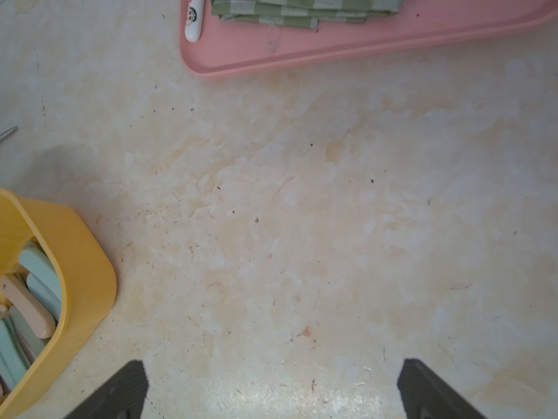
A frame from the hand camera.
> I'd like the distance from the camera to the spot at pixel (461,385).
194 millimeters
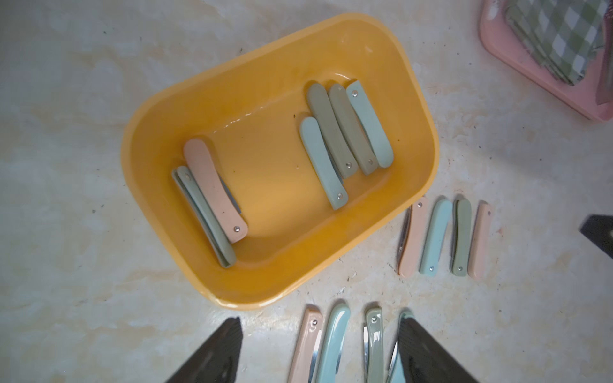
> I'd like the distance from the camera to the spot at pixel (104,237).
217 millimeters
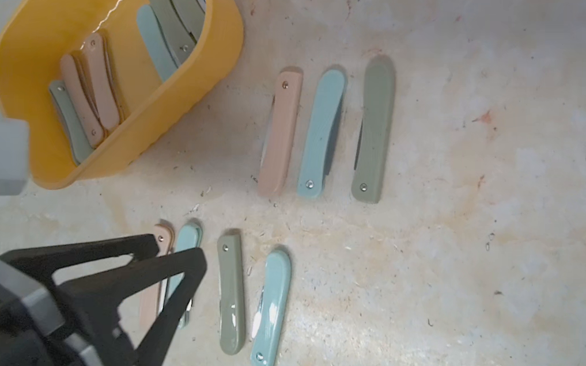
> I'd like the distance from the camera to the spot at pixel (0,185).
162 millimeters
